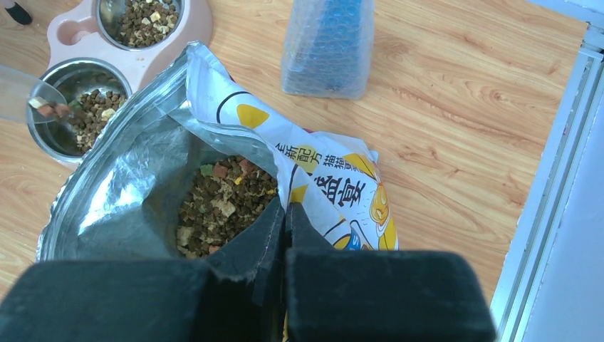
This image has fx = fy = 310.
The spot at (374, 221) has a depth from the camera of 0.265 meters.
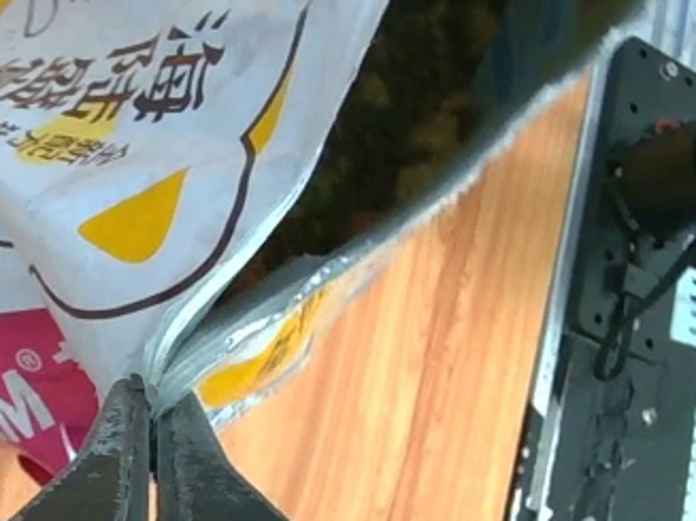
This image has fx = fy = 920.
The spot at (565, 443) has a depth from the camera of 0.543 meters.
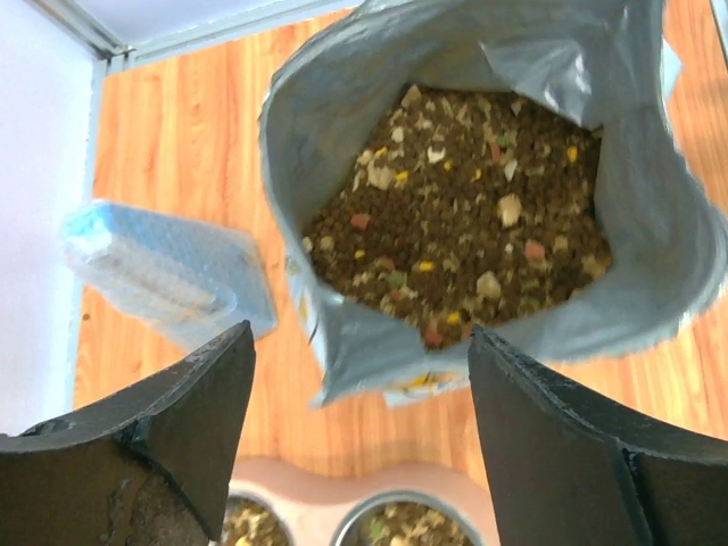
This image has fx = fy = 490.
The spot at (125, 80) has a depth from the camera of 0.661 meters.
